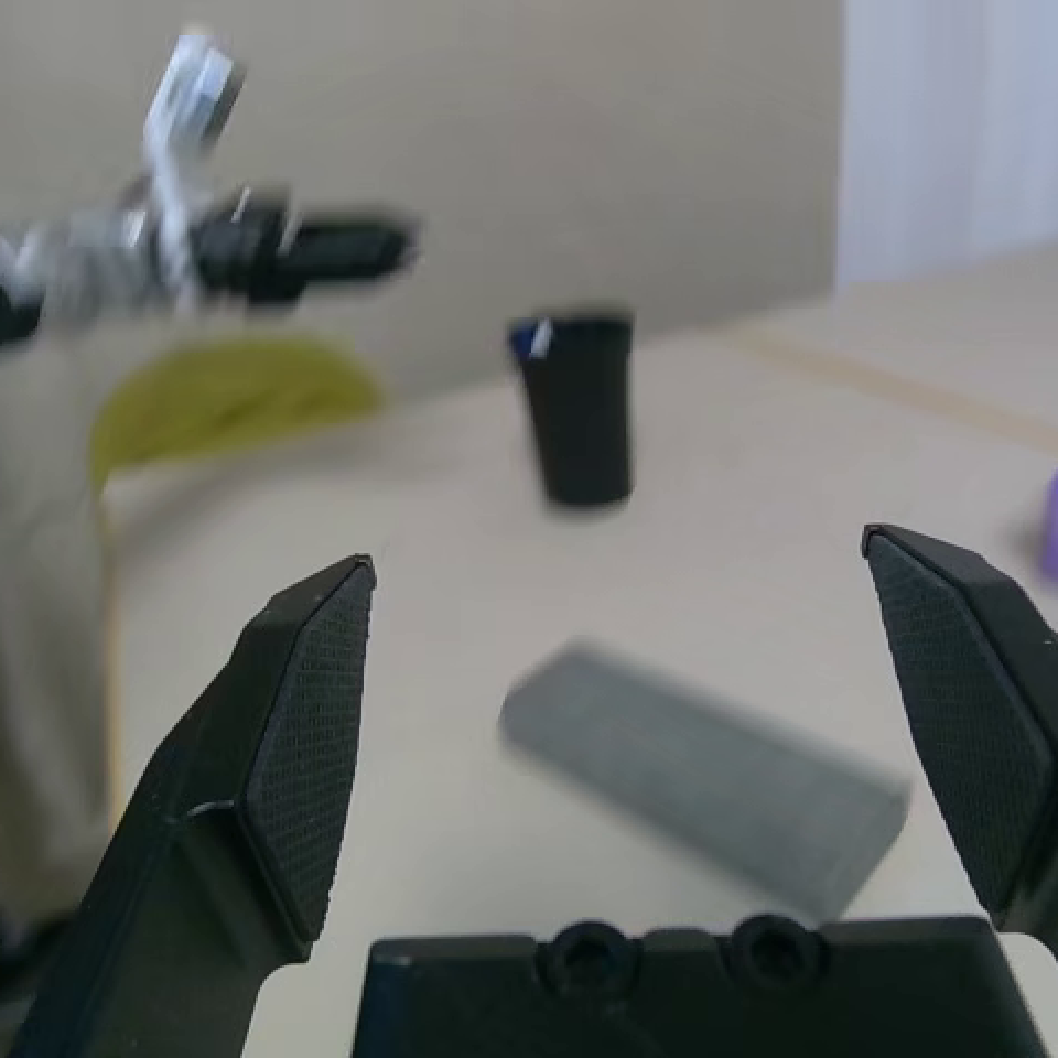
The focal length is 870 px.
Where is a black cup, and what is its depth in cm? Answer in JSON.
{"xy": [574, 353], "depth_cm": 51.2}
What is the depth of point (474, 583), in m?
0.51
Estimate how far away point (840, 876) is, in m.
0.27
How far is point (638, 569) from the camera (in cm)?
50.0
